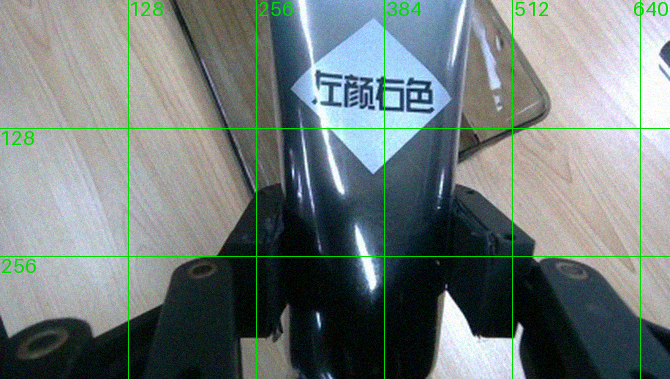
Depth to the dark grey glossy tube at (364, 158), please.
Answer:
74 millimetres, roughly.
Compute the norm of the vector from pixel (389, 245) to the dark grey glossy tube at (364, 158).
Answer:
20 millimetres
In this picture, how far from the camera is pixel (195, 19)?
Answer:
It's about 260 millimetres away.
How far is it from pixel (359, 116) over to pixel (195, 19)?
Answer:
About 246 millimetres, straight-line.
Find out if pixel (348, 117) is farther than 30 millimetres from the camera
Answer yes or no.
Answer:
yes
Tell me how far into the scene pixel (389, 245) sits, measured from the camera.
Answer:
I'd estimate 77 millimetres.
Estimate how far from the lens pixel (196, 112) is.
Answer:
About 249 millimetres from the camera.
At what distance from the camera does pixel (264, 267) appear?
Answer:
Depth: 70 millimetres.
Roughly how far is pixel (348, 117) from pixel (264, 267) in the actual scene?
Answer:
approx 36 millimetres
